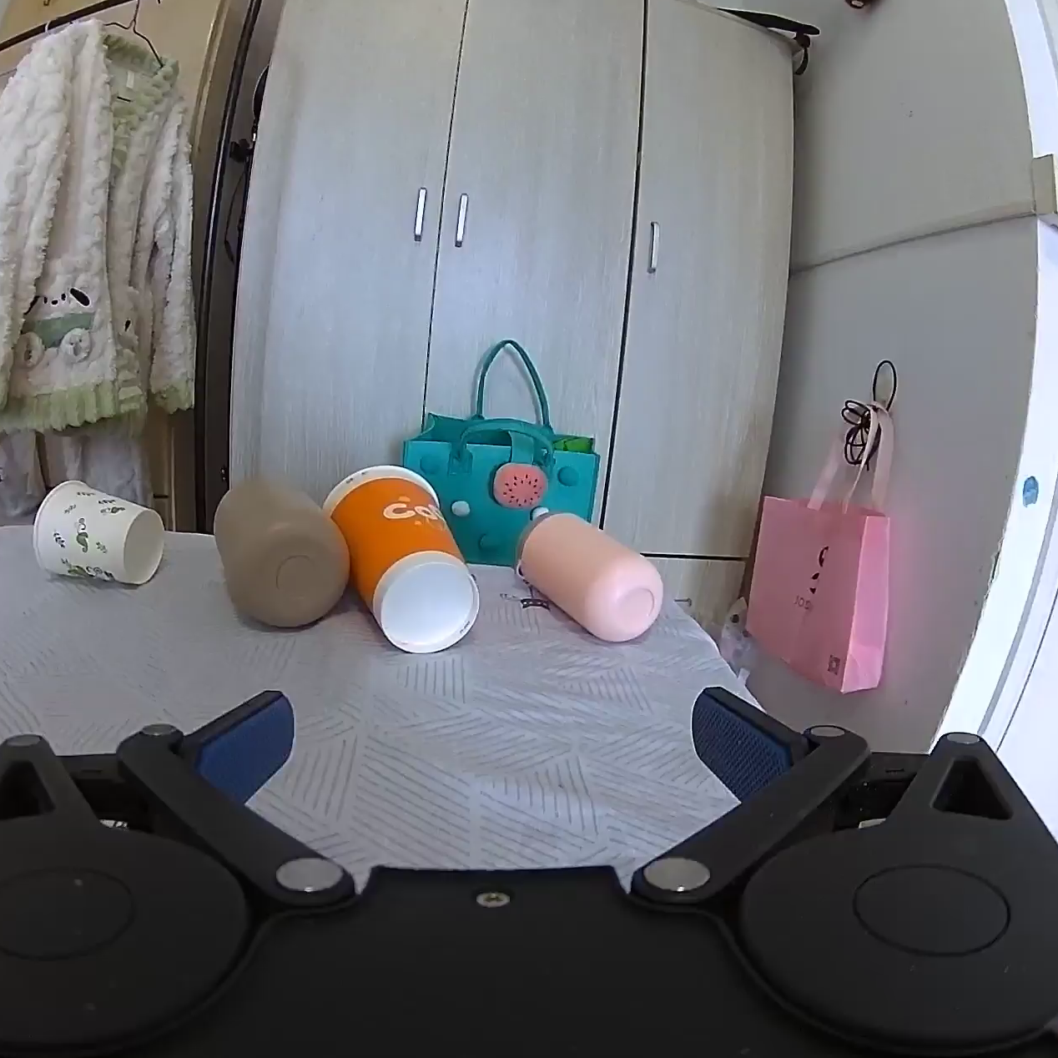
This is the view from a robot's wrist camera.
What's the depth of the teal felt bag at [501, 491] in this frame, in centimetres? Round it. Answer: 91 cm
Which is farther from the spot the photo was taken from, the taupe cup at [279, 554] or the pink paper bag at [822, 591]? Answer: the pink paper bag
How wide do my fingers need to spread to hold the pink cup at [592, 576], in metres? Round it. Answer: 0.06 m
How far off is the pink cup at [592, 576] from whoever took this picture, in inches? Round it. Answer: 15 in
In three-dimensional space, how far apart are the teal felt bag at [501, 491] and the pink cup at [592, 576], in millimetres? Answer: 534 mm
